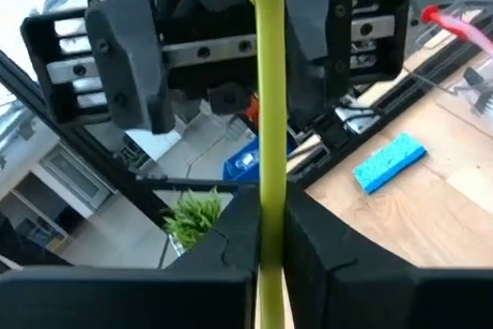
- the light-blue sponge long side: 0.102 m
- the light-blue sponge distance from lens: 0.515 m
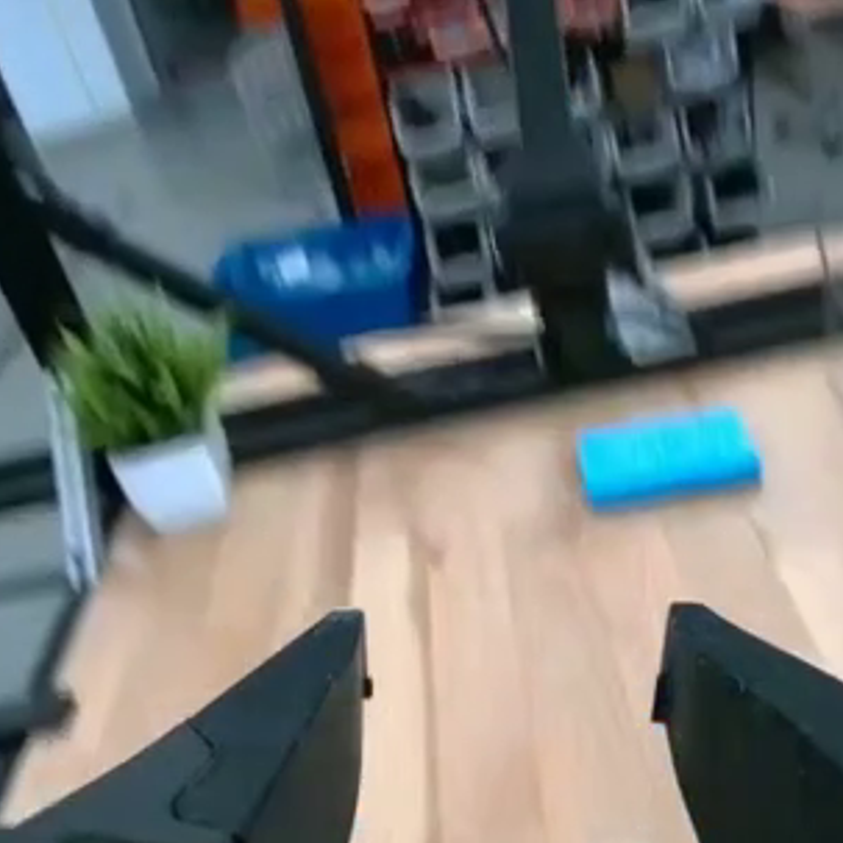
- the light-blue sponge @ x=657, y=457 distance from lens: 0.556 m
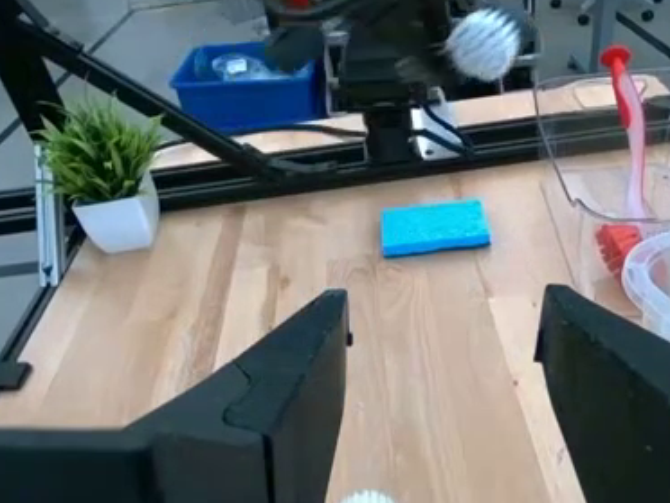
- the light-blue sponge distance from lens: 0.571 m
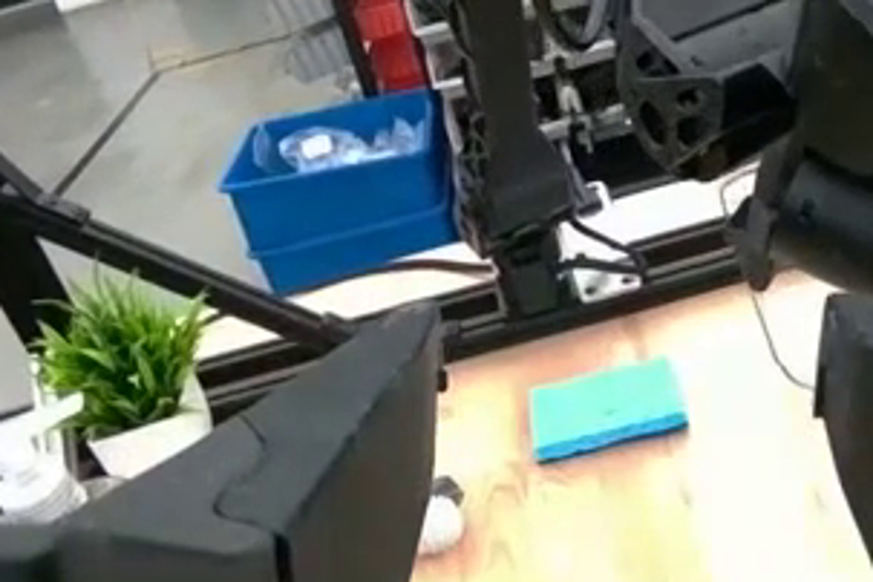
- the sponge distance from lens: 0.632 m
